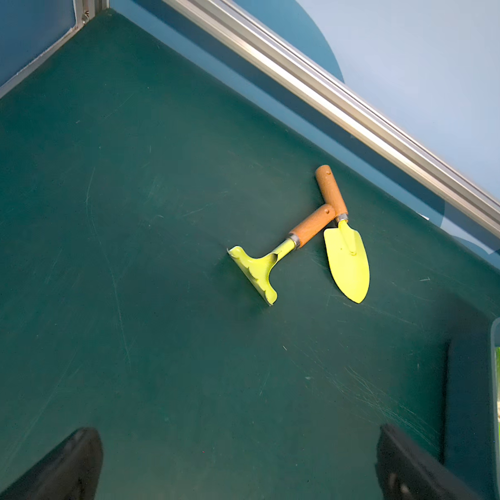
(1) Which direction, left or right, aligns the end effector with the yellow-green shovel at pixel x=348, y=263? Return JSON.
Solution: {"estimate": "right"}
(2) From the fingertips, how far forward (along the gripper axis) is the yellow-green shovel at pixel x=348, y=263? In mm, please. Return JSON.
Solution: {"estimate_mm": 255}
